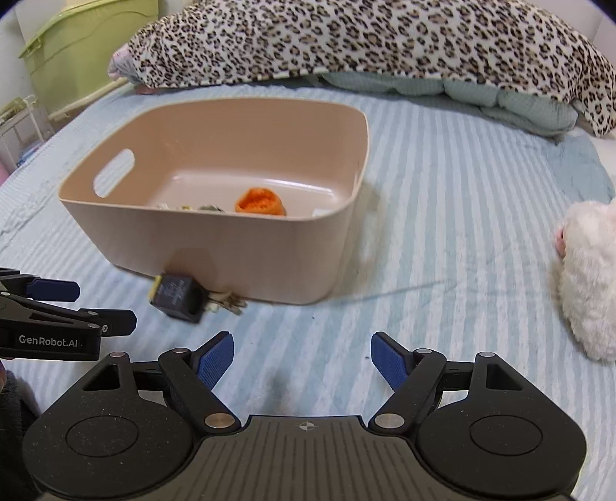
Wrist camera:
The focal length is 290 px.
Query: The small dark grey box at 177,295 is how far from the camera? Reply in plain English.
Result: 22.2 centimeters, roughly.
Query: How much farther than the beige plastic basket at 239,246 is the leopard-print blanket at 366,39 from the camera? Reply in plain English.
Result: The leopard-print blanket at 366,39 sits 26.7 centimeters further back.
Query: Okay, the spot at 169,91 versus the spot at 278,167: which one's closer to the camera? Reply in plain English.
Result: That would be the spot at 278,167.
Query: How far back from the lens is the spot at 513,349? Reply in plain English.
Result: Somewhere near 20.3 centimeters.
